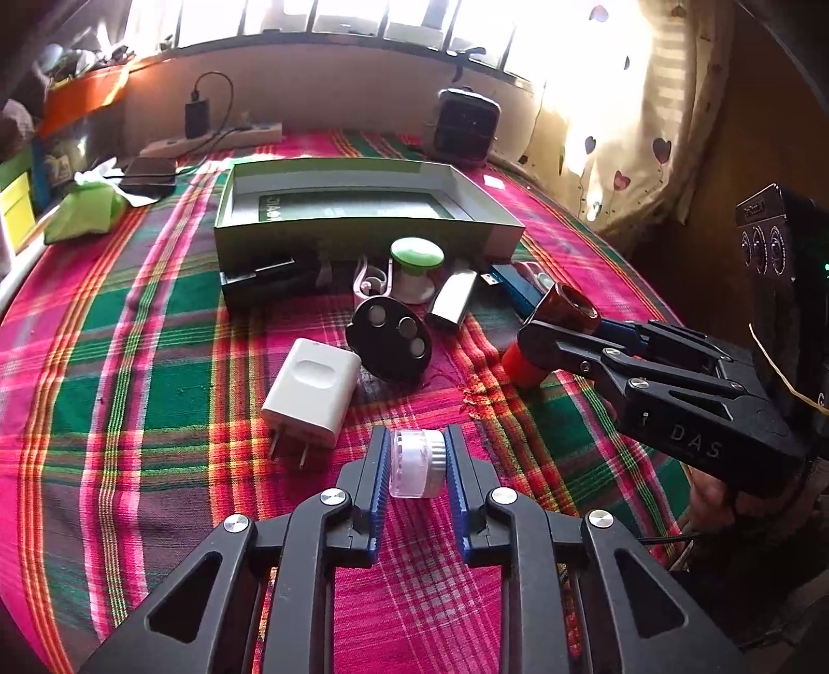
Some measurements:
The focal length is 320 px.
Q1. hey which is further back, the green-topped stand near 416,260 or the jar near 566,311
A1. the green-topped stand

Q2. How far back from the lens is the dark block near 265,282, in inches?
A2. about 6.4 in

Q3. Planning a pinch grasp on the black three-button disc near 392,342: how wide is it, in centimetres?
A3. about 4.5 cm

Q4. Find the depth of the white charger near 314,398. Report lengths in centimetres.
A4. about 12.2 cm

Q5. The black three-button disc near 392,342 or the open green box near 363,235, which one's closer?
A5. the black three-button disc

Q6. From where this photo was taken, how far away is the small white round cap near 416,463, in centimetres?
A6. about 10.9 cm

